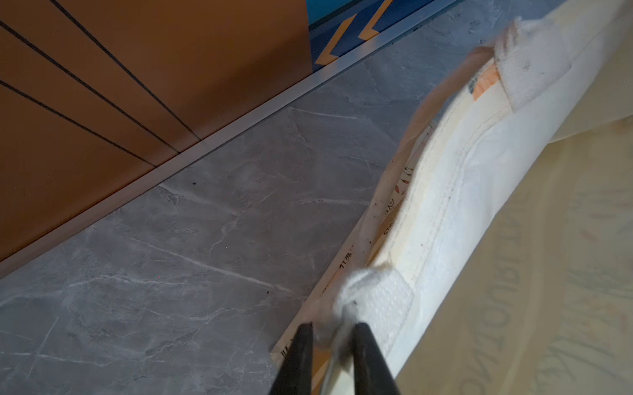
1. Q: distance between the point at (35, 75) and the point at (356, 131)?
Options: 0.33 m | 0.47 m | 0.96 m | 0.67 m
0.33 m
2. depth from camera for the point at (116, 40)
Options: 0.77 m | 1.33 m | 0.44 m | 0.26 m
0.26 m
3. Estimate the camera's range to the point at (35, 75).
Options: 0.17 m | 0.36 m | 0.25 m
0.25 m
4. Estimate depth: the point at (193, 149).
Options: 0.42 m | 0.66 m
0.42 m
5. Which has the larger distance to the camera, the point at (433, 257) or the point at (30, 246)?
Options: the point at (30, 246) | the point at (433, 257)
the point at (30, 246)
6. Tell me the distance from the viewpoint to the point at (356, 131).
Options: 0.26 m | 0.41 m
0.41 m
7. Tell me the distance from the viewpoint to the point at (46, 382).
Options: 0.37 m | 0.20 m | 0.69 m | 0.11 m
0.37 m
